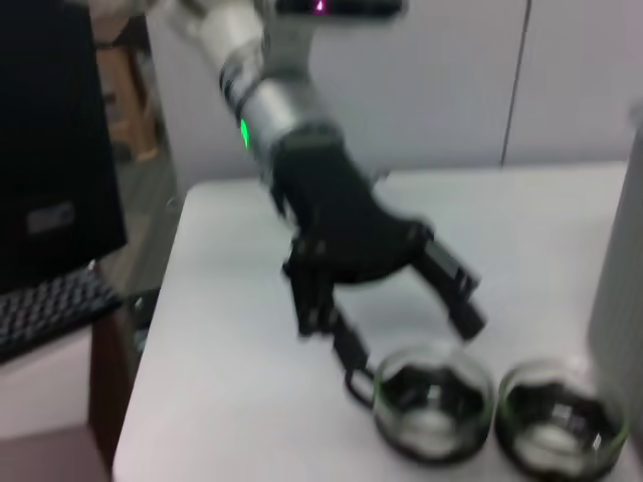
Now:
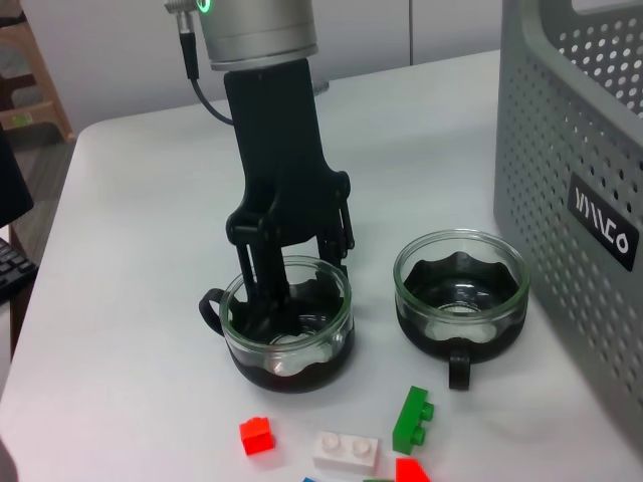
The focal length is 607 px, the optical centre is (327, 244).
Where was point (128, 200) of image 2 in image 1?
[233, 265]
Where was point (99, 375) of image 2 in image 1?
[207, 442]
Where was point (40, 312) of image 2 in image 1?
[152, 368]
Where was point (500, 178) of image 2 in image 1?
[604, 312]
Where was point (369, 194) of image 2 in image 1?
hidden
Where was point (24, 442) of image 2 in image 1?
out of view
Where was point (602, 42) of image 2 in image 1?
out of view
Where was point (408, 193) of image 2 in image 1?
[501, 300]
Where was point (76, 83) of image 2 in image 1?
[191, 141]
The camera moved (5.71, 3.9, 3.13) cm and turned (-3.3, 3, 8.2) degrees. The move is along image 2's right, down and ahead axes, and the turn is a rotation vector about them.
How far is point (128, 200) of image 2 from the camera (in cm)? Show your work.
Same point in image 1: (233, 265)
Lens distortion: small
Without the rotation = (233, 265) rotated by (3.3, -3, -8.2) degrees = (202, 246)
Shift in x = 202 - 128 = 74 px
Pixels from centre = 202 - 327 = -125 px
Depth = (focal length * move right - pixels from centre * move ahead) / shift = (607 * 5.71 - (-125) * 3.13) / 74 = (3465.97 - (-391.25)) / 74 = 3857.22 / 74 = 52.1 cm
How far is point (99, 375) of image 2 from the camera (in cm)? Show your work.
Same point in image 1: (207, 442)
Lens distortion: small
Without the rotation = (207, 442) rotated by (3.3, -3, -8.2) degrees = (203, 423)
Shift in x = 203 - 99 = 104 px
Pixels from centre = 203 - 327 = -124 px
Depth = (focal length * move right - pixels from centre * move ahead) / shift = (607 * 5.71 - (-124) * 3.13) / 104 = (3465.97 - (-388.12)) / 104 = 3854.09 / 104 = 37.1 cm
